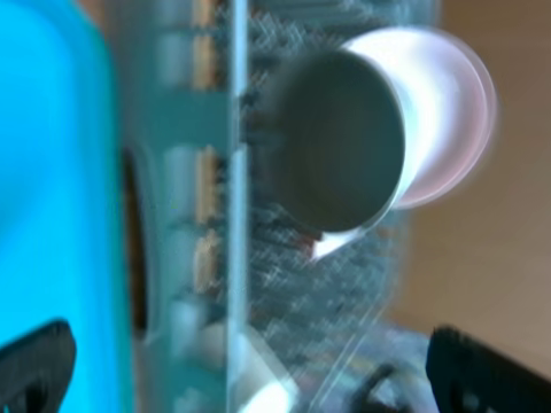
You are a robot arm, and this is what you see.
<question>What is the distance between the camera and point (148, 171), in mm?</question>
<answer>256 mm</answer>
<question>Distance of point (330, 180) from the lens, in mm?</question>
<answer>248 mm</answer>
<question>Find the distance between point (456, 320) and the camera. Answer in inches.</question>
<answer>31.2 in</answer>
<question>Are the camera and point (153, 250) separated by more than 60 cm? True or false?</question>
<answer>false</answer>
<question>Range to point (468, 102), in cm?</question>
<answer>39.6 cm</answer>
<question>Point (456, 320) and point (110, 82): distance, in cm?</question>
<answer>80.3 cm</answer>
